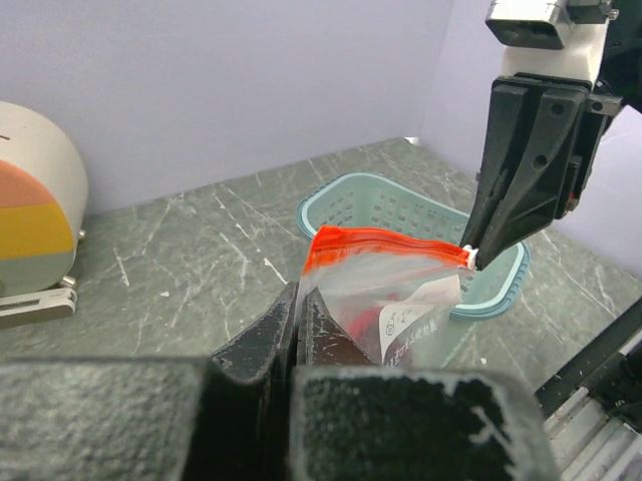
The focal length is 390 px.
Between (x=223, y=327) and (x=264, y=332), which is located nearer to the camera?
(x=264, y=332)

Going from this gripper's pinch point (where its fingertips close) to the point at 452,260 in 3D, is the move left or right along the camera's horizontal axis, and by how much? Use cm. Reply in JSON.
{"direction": "right", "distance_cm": 8.4}

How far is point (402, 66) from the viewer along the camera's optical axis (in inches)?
38.82

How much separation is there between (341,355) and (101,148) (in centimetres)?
75.8

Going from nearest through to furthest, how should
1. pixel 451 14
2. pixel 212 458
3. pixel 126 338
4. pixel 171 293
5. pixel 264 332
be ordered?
1. pixel 212 458
2. pixel 264 332
3. pixel 126 338
4. pixel 171 293
5. pixel 451 14

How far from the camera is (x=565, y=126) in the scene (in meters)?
0.24

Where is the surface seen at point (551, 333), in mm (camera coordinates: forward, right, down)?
(631, 375, 146)

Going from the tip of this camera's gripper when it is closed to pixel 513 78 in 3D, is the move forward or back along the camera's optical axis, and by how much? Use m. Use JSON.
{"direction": "forward", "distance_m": 0.115}

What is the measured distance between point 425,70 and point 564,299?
0.67m

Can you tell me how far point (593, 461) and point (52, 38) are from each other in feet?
3.06

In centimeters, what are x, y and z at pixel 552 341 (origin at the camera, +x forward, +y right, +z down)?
(61.8, 36.9, 15.6)

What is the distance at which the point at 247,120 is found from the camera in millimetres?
838

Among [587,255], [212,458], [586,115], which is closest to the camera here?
[212,458]

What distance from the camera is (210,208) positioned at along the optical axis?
2.653 ft

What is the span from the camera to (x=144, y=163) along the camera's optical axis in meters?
0.77

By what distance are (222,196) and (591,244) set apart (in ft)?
2.66

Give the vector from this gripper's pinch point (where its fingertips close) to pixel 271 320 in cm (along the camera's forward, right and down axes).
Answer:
(-3.5, -1.5, 0.4)

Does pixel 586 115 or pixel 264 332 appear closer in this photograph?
pixel 264 332

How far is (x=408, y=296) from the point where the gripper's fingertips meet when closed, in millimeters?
83

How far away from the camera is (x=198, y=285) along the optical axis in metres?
0.65

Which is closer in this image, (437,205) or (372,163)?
(437,205)

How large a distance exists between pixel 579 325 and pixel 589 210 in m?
0.31

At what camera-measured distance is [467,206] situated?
2.953 feet

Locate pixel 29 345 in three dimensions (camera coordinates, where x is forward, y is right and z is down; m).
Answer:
(0.537, -0.402, 0.141)

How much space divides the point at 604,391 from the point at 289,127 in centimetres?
76.4

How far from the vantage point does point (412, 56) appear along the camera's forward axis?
98.3 centimetres

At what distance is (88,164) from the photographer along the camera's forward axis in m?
0.71
